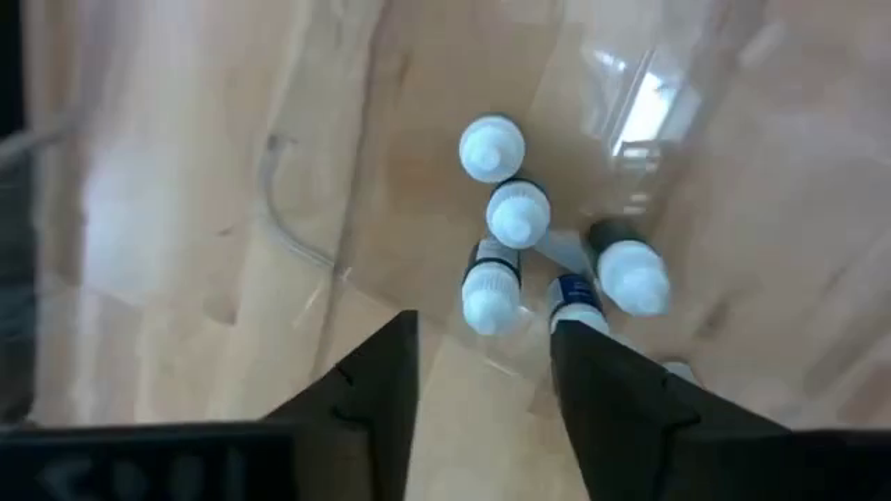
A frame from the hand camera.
- the white cap seen at (493, 144), width
- I'd say 0.7 in.
- Report the point-to-point distance between the white cap seen at (493, 144) and the bottle seen at (490, 287).
- Just about 1.6 in.
